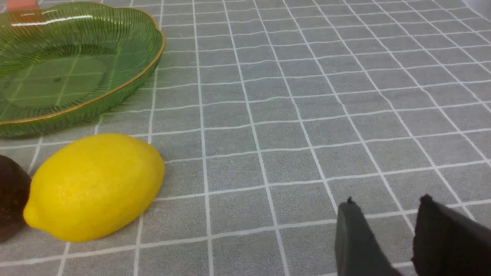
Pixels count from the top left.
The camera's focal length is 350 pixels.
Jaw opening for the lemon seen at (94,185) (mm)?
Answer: 66 mm
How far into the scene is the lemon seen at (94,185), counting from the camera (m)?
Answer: 0.213 m
